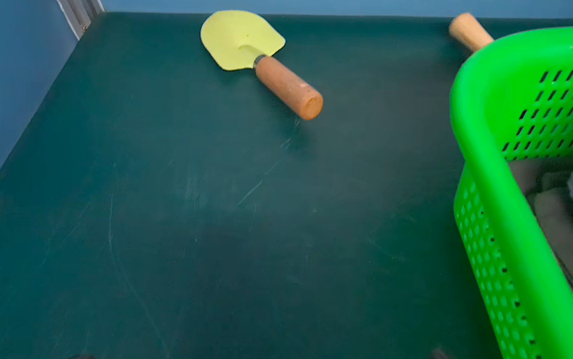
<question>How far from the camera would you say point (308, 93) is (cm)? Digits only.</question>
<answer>26.4</answer>
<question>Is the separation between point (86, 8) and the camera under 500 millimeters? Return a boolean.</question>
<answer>True</answer>
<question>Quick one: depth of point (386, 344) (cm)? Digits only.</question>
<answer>20.5</answer>
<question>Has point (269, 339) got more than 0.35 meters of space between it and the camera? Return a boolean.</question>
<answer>False</answer>
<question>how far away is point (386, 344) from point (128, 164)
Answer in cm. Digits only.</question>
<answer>21.9</answer>
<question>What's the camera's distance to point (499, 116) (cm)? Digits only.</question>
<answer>21.0</answer>
